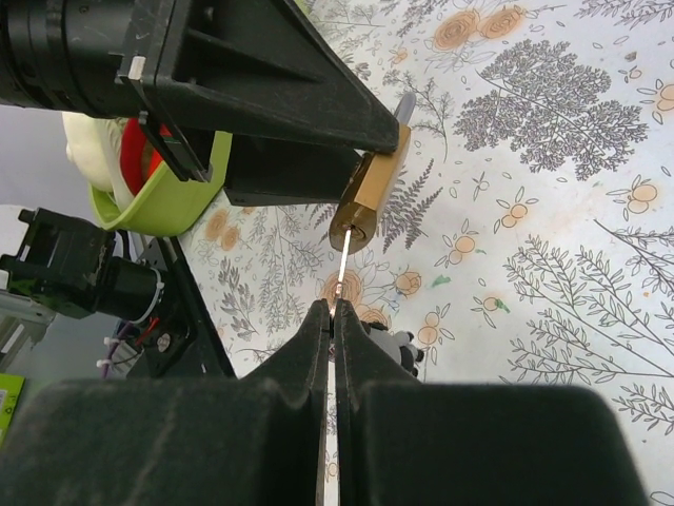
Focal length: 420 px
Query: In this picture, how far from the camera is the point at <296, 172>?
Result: 20.1 centimetres
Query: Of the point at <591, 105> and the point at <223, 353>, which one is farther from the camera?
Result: the point at <223, 353>
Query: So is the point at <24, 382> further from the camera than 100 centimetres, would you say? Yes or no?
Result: no
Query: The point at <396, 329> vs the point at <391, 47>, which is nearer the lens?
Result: the point at <396, 329>
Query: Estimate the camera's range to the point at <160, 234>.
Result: 48.1 centimetres
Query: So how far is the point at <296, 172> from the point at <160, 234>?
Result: 33.6 centimetres
